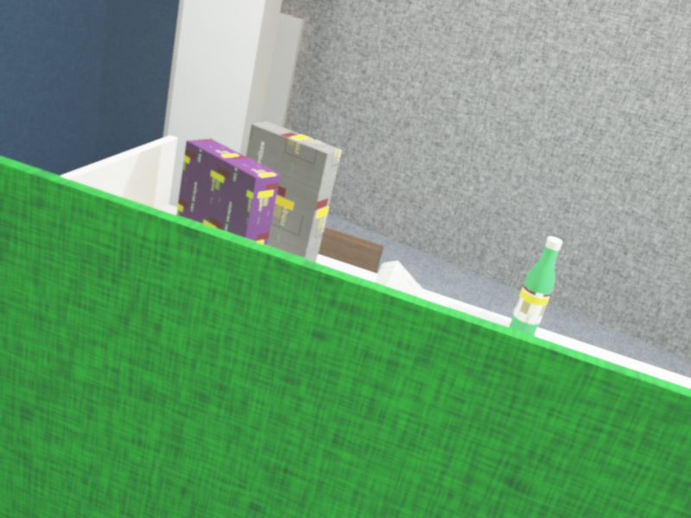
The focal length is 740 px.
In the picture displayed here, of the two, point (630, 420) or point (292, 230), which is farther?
point (292, 230)

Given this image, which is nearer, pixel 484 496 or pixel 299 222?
pixel 484 496

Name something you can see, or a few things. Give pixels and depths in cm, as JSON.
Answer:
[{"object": "bottle", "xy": [536, 290], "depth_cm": 158.6}]

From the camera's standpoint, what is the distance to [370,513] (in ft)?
3.10

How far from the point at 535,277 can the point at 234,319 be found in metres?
0.87

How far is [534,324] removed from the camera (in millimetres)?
1620

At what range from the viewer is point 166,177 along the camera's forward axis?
72.10 inches

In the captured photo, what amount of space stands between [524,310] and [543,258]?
4.84 inches

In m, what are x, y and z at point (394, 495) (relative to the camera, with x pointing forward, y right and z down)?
(0.923, 0.061, 0.296)

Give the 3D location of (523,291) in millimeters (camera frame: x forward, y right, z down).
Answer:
(1614, 389, 71)

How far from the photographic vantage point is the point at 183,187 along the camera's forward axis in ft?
4.52

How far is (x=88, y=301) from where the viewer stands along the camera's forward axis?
3.157ft

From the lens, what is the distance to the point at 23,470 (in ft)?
3.64

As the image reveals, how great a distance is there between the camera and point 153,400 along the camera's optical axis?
3.237 feet

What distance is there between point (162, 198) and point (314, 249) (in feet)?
1.50

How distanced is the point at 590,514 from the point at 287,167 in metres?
0.98

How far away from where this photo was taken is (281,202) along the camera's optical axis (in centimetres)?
161.9

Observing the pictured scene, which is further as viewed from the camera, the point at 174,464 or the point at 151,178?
the point at 151,178
